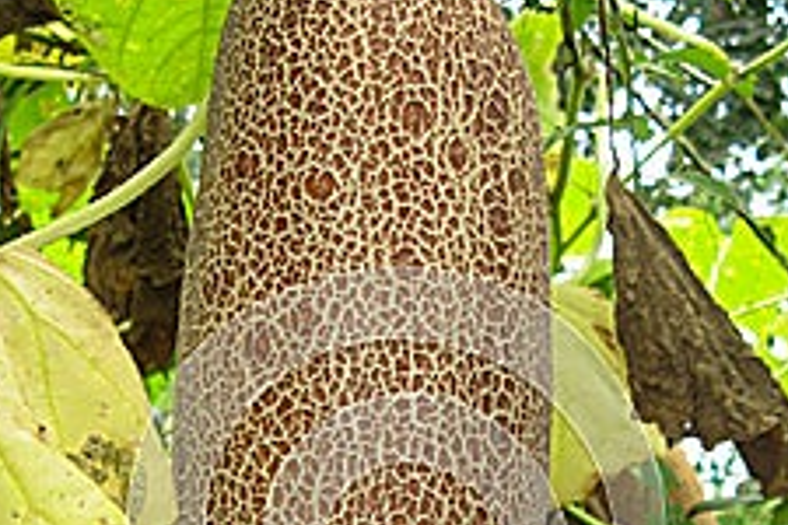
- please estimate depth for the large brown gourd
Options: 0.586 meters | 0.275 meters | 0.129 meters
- 0.586 meters
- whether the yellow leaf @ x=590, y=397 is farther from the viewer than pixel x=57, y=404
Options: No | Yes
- Yes
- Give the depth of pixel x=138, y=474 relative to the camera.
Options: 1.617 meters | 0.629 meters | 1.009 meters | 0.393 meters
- 0.629 meters
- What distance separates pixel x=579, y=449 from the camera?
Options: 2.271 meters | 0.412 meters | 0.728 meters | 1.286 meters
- 0.728 meters
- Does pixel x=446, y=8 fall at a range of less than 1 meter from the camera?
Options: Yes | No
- Yes
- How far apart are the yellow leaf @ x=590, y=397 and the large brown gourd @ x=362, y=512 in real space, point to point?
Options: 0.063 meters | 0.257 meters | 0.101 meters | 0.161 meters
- 0.161 meters
